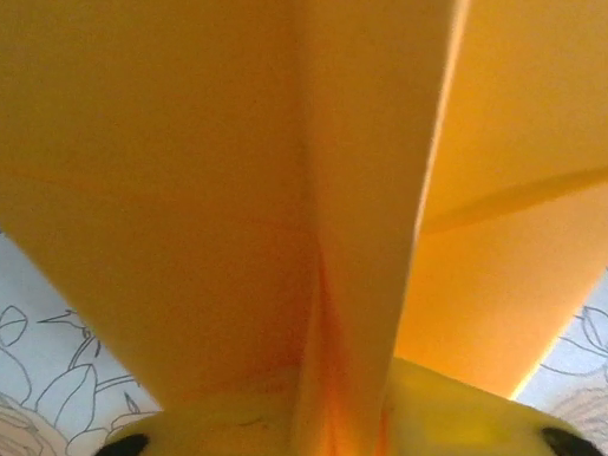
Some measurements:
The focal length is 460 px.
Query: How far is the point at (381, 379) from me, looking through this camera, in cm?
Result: 8.2 centimetres from the camera.
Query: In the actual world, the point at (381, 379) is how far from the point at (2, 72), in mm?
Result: 88 millimetres or so.
